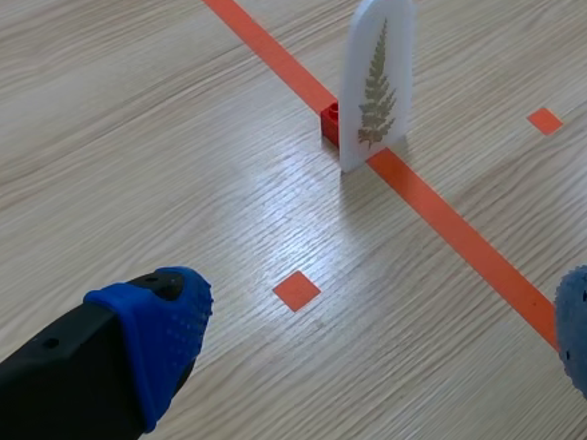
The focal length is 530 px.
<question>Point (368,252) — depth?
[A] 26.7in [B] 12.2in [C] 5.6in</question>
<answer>B</answer>
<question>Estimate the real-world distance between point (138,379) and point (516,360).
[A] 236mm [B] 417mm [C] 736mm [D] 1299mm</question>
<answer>A</answer>
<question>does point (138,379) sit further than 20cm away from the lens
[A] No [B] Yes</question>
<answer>A</answer>
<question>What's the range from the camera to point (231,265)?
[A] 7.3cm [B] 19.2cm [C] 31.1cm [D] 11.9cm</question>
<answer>C</answer>
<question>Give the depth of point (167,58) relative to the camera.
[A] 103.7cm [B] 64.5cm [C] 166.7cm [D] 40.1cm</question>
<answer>D</answer>
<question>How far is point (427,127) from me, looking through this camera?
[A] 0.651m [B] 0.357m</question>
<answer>B</answer>
